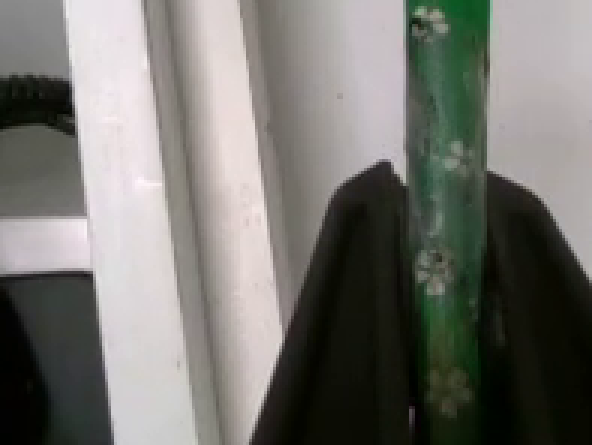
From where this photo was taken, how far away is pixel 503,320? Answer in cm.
11
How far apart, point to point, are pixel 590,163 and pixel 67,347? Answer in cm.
29
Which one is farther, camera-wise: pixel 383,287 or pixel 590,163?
pixel 590,163
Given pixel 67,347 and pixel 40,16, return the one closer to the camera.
pixel 67,347
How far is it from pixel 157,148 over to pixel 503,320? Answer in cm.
12
